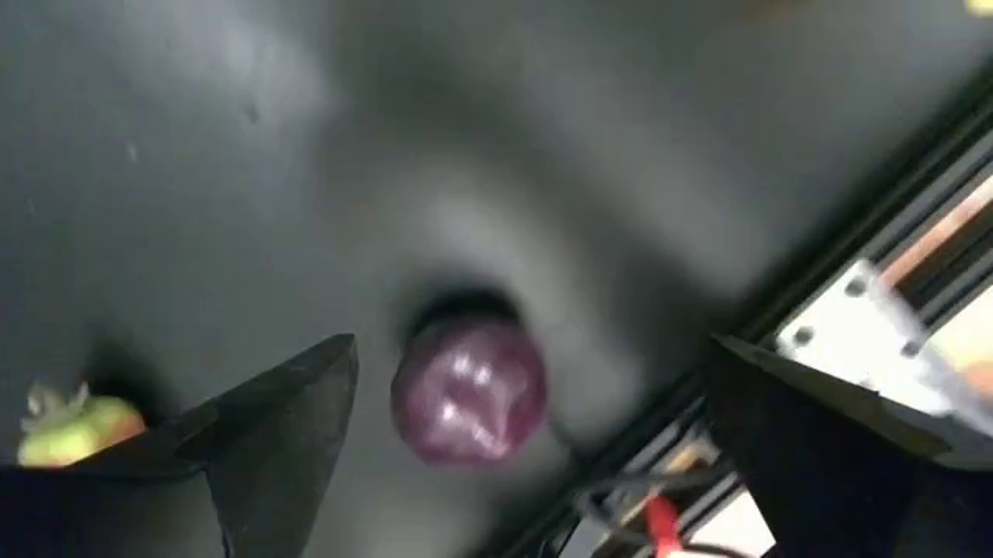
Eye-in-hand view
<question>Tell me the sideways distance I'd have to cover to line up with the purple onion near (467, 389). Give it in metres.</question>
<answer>left by 0.021</answer>
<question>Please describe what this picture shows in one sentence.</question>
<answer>A shiny, round purple object resembling an onion lies between the dark jaws of a gripper, with a small yellow-green and orange object to the left and metal framing with cables to the right.</answer>
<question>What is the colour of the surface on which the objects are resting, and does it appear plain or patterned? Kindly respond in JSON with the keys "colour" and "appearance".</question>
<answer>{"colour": "dark grey", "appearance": "plain"}</answer>
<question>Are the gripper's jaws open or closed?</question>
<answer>Open</answer>
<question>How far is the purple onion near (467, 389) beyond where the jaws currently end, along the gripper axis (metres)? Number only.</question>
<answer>0.072</answer>
